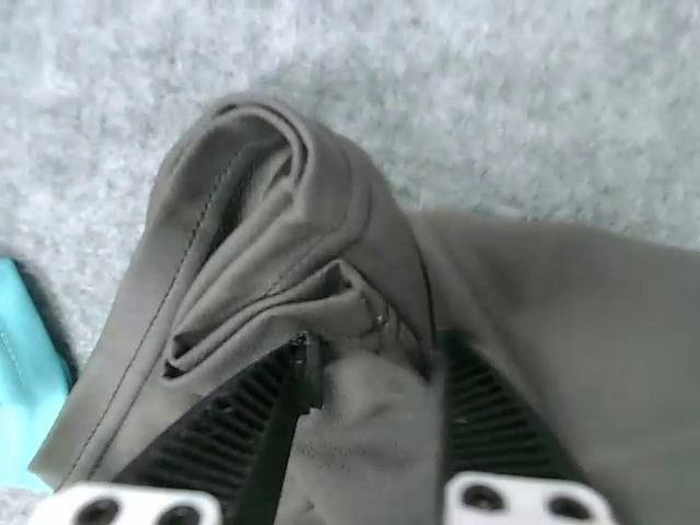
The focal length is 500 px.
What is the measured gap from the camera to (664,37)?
0.381 ft

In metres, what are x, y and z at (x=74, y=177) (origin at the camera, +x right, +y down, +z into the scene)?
(-0.070, -0.021, 0.133)

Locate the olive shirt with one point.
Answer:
(273, 218)

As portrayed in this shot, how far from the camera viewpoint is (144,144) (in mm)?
128

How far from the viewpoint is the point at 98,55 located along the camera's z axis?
120 millimetres

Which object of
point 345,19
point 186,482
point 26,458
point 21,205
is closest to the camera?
point 186,482

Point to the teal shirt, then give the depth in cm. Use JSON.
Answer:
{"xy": [22, 383], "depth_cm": 14.4}

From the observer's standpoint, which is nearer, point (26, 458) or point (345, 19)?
point (345, 19)

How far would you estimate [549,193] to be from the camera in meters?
0.132

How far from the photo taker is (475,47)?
0.386 ft

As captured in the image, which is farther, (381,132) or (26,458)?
(26,458)

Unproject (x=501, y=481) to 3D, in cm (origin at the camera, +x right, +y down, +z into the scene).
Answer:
(2.4, 3.3, 7.4)

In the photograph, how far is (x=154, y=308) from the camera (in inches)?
5.49

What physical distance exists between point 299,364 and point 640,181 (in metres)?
0.100

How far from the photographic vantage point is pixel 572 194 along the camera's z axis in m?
0.132

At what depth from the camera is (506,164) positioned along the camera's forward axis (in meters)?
0.129

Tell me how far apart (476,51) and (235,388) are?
94mm

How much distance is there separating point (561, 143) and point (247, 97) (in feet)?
0.258

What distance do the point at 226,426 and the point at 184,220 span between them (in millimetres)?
59
